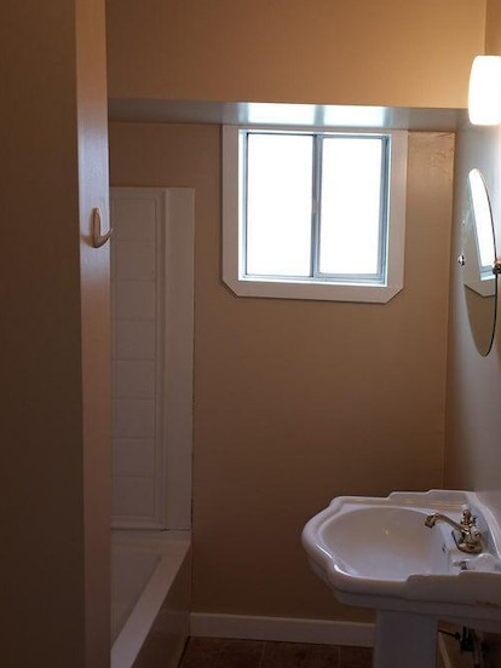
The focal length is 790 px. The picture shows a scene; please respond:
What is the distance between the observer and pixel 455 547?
213 centimetres

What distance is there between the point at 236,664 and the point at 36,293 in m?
1.98

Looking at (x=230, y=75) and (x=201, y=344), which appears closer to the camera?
(x=230, y=75)

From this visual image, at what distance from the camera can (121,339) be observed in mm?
3248

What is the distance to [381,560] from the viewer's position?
232 cm

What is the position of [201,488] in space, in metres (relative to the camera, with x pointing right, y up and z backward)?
(-0.20, -0.63, -3.26)

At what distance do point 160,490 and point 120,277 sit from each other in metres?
0.89

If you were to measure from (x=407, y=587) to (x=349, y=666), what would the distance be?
1348mm

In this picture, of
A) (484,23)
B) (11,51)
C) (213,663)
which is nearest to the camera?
(11,51)

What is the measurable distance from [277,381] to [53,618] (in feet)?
5.08

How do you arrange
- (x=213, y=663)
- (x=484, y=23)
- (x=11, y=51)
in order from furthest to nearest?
(x=213, y=663)
(x=484, y=23)
(x=11, y=51)

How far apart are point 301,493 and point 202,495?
0.41 meters

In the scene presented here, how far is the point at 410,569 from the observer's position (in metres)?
2.29

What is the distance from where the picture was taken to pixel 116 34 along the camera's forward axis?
2.68m

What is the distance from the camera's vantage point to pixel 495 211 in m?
2.29

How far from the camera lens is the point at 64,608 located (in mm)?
1799

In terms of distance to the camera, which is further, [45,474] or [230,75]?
[230,75]

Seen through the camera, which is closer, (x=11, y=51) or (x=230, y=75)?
(x=11, y=51)

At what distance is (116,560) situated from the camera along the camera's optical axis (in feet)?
10.6

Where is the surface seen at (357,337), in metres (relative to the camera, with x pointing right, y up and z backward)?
(0.43, -0.01, -3.13)

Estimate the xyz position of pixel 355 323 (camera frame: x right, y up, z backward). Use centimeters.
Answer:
(42, 4, -313)

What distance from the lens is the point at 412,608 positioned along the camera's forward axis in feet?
6.37

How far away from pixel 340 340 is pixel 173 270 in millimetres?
722
